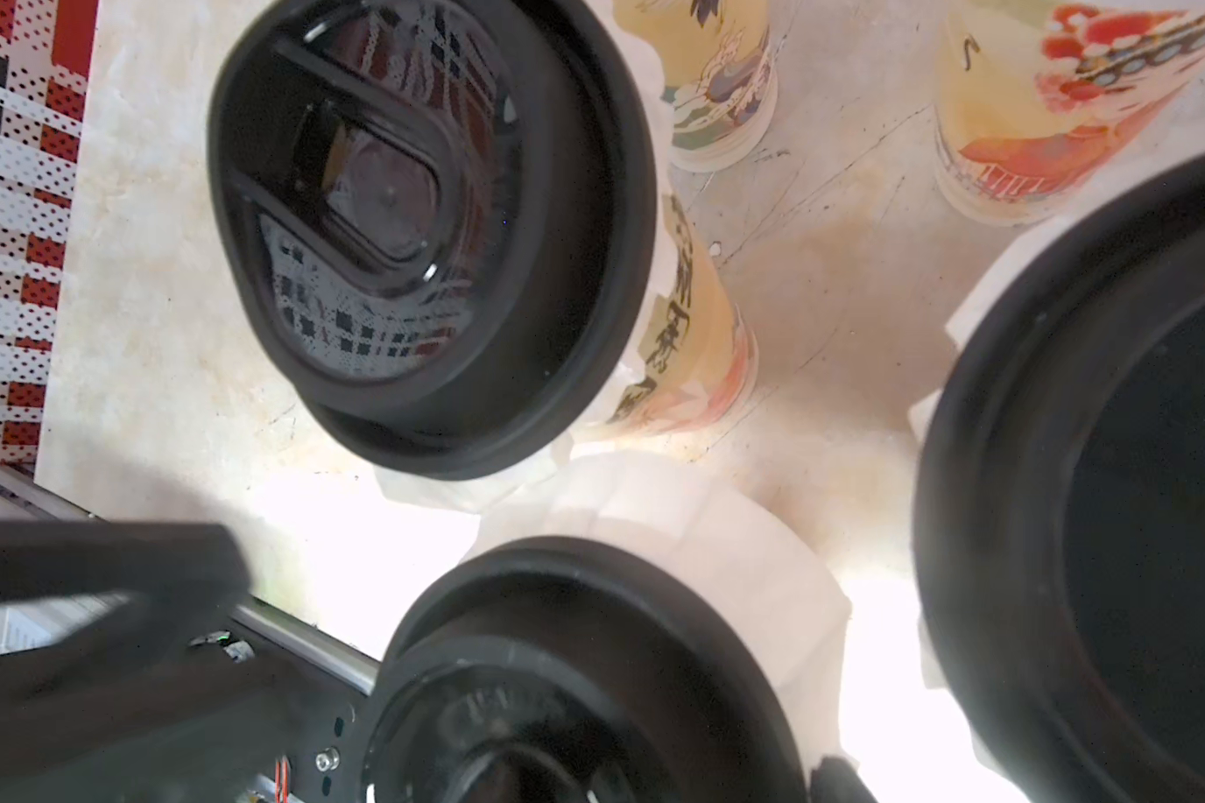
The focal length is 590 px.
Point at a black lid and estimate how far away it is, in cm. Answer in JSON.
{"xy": [434, 179], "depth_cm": 9.9}
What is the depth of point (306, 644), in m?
0.35
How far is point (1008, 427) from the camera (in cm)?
7.5
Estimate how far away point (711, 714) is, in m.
0.09
